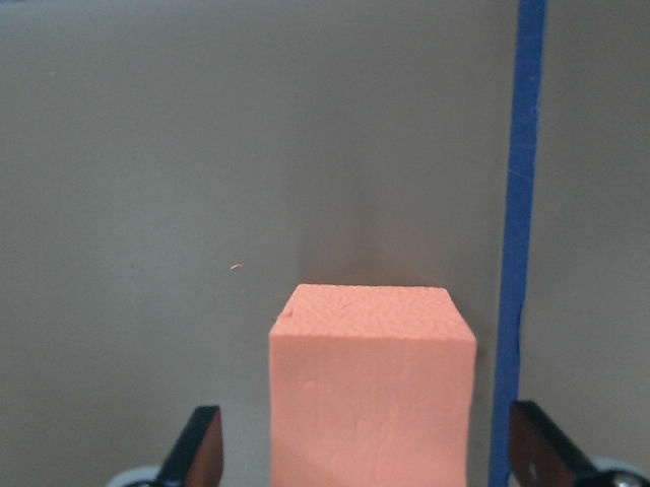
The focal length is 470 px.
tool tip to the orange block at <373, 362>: 34 millimetres
